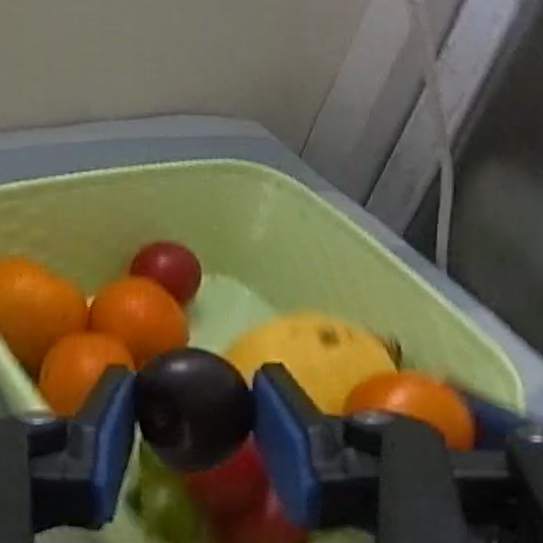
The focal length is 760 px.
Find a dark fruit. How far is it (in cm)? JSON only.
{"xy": [195, 404], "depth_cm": 13.5}
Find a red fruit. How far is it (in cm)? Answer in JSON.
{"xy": [172, 262], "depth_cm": 30.1}
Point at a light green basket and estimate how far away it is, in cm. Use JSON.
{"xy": [256, 226], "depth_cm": 34.2}
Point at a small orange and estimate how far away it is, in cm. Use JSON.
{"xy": [31, 304], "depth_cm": 24.3}
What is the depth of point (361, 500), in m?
0.10
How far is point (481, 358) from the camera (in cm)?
27.0
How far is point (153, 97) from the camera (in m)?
0.47
